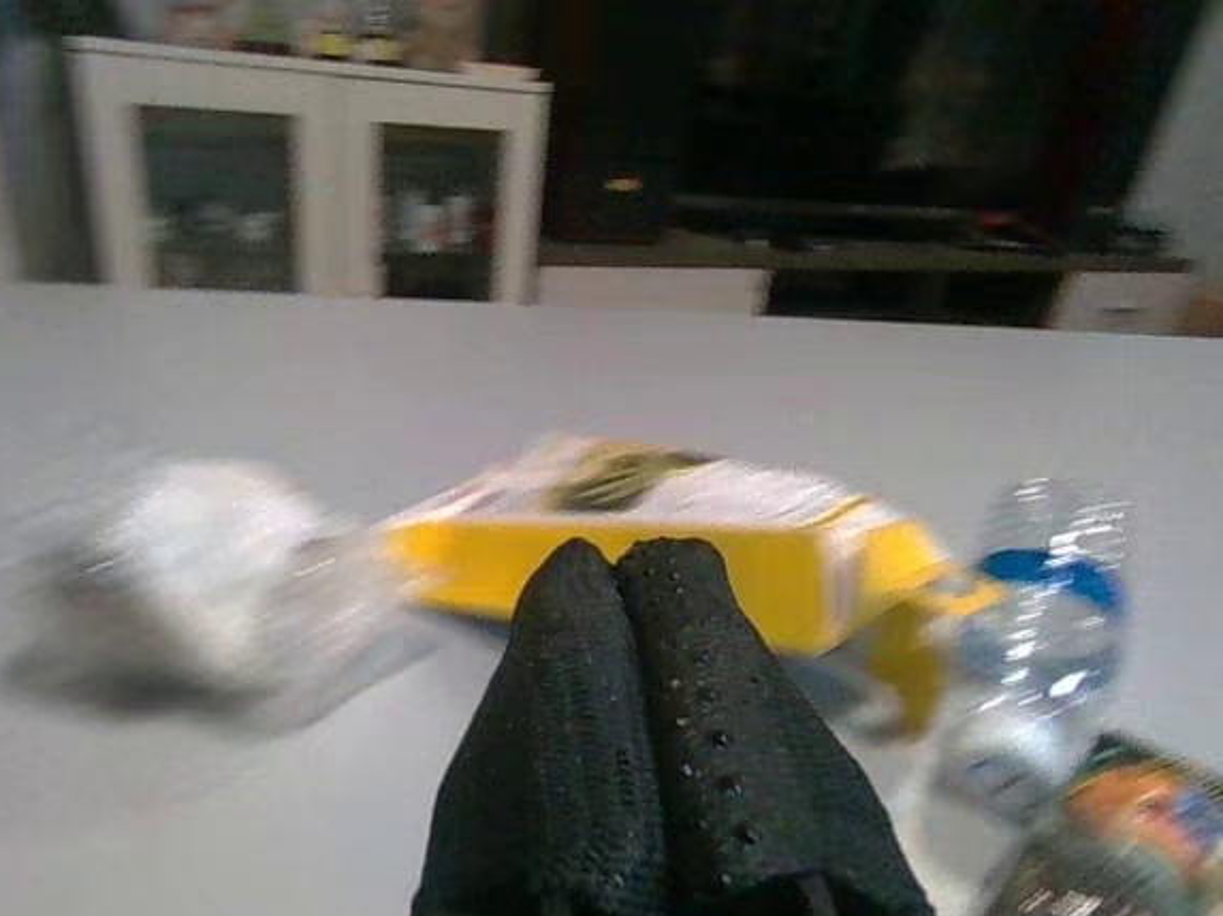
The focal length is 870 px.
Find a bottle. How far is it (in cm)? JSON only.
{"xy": [1036, 660], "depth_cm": 26.4}
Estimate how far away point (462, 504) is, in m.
0.33
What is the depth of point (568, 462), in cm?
33.0
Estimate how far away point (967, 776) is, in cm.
24.3
